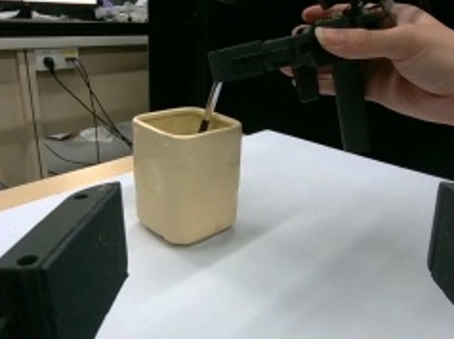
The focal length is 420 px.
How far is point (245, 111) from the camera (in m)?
1.497
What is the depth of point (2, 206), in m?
0.476
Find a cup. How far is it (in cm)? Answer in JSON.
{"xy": [185, 159], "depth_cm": 34.3}
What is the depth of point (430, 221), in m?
0.462
